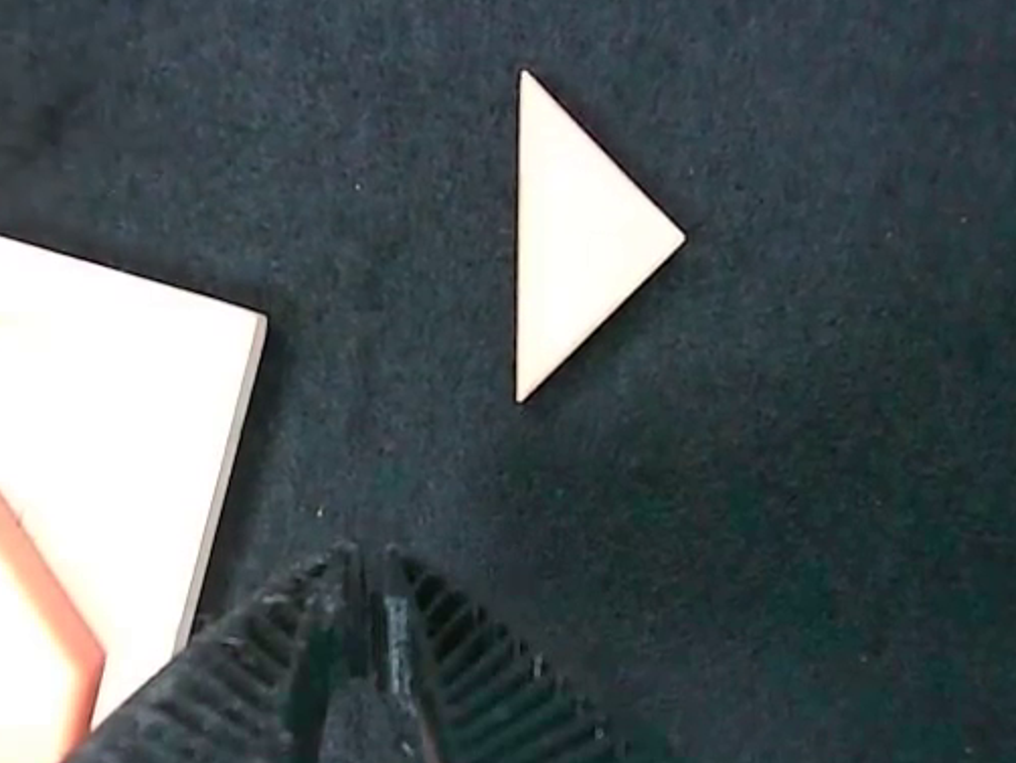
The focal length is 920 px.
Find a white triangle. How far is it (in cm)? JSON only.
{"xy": [583, 233], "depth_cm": 13.7}
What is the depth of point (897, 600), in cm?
15.1
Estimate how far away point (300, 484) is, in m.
0.150
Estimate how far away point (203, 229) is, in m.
0.145
